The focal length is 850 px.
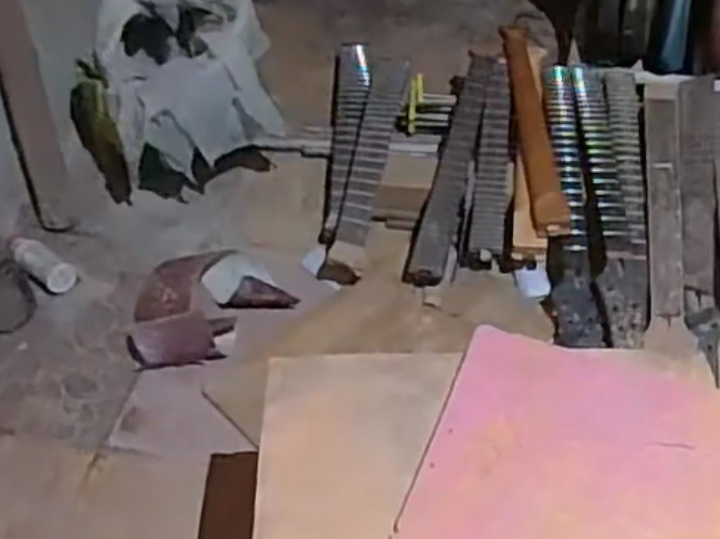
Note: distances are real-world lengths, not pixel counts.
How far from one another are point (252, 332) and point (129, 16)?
0.565 metres

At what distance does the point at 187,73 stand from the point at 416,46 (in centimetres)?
62.3

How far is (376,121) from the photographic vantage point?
62.76 inches

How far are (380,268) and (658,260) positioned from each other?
0.457 meters

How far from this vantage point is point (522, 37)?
1.617 m

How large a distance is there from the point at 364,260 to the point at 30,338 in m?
0.535

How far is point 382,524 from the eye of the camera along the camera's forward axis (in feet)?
2.408

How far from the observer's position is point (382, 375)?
0.836m

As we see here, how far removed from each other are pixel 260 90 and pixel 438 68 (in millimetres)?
497

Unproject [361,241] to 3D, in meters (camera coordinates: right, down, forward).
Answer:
(0.010, -0.042, 1.384)

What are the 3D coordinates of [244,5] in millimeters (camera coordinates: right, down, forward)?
(-178, -429, 1466)

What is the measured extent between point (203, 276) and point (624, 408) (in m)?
0.819

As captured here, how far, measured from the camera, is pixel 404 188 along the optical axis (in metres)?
1.477

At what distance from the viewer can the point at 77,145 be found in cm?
156.0

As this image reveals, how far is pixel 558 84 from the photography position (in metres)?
1.744

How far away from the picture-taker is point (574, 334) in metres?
1.274

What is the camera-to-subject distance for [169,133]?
144.5 cm

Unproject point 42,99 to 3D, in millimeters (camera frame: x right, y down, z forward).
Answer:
(-509, -274, 1508)
